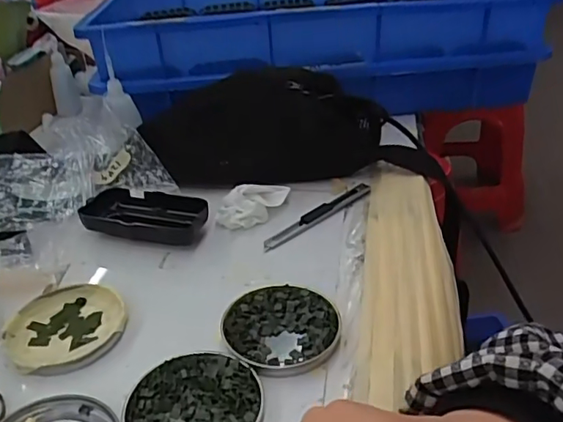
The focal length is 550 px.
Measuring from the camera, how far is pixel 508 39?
650 mm

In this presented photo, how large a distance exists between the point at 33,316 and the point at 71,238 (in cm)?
9.7

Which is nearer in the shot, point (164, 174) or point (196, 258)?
point (196, 258)

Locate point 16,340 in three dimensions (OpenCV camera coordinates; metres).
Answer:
(-0.183, 0.090, 0.380)

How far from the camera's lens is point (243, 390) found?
0.323 m

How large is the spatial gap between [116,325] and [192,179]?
0.658 ft

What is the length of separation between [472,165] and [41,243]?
6.798ft

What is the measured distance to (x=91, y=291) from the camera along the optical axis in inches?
16.26

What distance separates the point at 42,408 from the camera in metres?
0.325

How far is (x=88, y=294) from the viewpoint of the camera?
413mm

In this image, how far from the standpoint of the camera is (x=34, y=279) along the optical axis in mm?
429

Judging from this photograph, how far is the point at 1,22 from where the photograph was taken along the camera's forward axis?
0.647 meters

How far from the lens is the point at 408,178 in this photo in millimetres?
555

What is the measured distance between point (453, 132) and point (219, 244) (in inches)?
73.63

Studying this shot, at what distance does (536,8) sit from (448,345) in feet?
1.457

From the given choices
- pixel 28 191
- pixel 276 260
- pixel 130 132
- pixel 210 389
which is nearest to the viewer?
pixel 210 389

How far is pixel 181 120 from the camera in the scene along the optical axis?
57.4 cm

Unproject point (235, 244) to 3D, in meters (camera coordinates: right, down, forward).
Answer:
(-0.039, 0.028, 0.468)

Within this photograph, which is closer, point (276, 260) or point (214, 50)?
point (276, 260)

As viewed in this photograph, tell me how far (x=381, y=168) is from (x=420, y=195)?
57mm

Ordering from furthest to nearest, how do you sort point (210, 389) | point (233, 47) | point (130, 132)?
point (233, 47), point (130, 132), point (210, 389)

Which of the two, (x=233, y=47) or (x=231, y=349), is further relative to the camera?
(x=233, y=47)

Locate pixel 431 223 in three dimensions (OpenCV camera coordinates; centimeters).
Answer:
(13.0, 1.0, 47.6)
